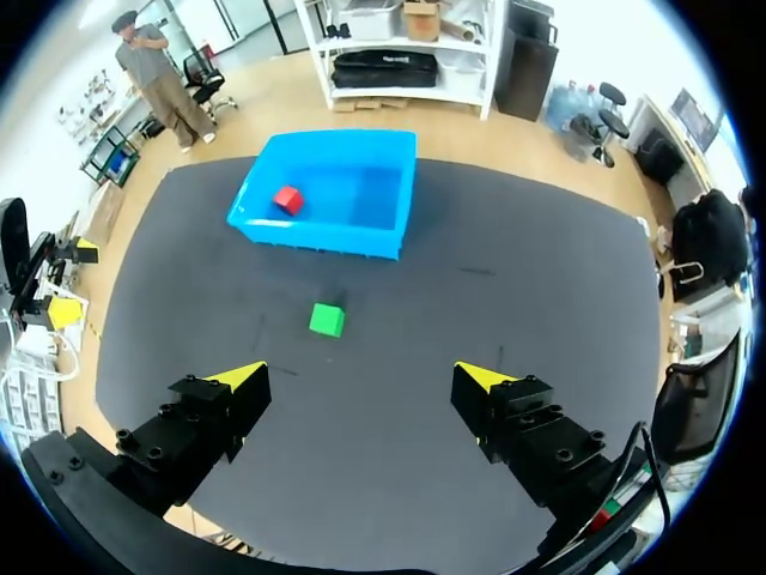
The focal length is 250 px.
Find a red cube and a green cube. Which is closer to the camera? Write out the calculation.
Red cube: pixel (286, 199), depth: about 33.1 cm
Green cube: pixel (324, 320), depth: about 27.2 cm
Compare the depths: 27.2 < 33.1
Closer to the camera: green cube
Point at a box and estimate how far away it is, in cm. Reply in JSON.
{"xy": [365, 240], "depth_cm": 27.1}
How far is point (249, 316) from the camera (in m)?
0.315
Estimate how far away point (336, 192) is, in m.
0.361
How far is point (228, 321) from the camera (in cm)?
31.6
